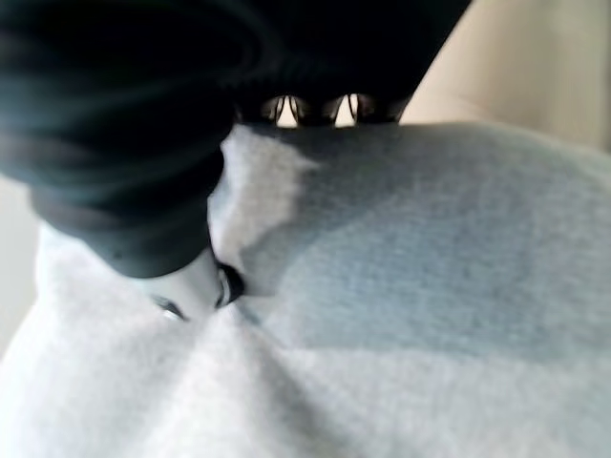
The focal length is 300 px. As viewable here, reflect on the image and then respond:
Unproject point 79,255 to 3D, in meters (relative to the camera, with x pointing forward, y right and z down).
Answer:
(0.157, -0.110, 0.006)

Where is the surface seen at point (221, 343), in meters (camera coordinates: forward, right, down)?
(0.120, -0.028, 0.040)

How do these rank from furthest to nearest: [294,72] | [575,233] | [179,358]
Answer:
[179,358] > [575,233] > [294,72]

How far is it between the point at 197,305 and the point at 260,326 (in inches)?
1.28

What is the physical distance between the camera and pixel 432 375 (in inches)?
3.86

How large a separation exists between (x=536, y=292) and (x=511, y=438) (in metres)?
0.044

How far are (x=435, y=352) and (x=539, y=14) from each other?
183mm

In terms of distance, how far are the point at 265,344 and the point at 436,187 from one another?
8.5 centimetres

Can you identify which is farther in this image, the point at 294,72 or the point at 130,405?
the point at 130,405

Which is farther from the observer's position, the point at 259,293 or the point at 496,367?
the point at 259,293

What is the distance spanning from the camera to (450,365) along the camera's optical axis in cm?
9.7

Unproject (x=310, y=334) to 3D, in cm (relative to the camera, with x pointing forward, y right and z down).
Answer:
(11.1, 0.7, 3.4)

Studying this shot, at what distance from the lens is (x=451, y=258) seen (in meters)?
0.103

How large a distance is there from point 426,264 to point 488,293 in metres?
0.021

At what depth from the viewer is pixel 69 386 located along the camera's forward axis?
134mm

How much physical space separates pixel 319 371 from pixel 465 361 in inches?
1.88

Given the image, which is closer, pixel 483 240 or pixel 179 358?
pixel 483 240

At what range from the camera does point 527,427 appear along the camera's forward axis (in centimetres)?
8.8

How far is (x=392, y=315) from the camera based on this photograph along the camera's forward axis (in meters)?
0.104

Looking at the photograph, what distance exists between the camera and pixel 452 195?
10.6 cm

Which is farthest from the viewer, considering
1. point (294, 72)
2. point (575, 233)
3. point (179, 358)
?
point (179, 358)

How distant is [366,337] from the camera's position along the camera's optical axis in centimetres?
10.6

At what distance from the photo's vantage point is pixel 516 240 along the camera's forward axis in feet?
0.327
